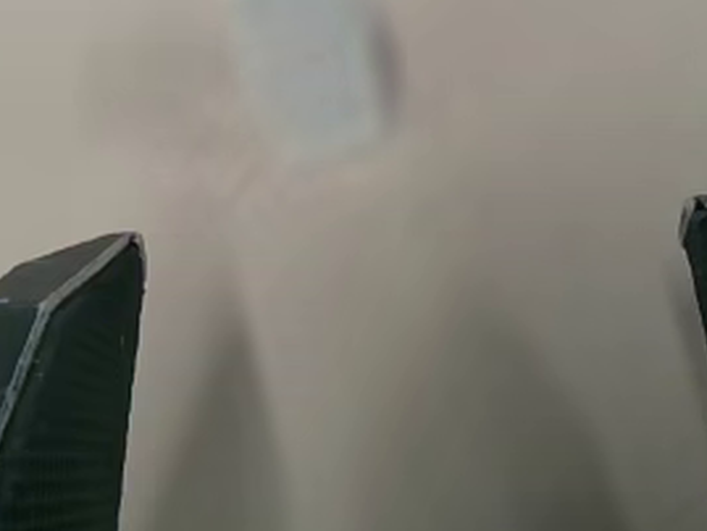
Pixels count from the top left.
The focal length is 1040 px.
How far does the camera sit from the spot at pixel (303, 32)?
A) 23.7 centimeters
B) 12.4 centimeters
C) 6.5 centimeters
B)
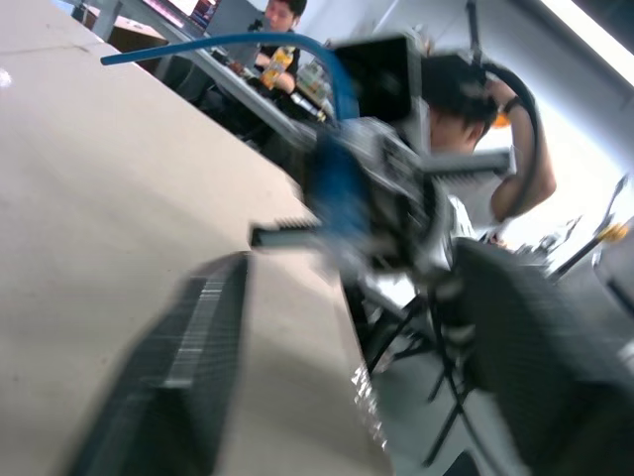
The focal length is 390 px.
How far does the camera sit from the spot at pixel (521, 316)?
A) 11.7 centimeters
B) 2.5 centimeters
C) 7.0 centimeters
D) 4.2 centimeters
C)
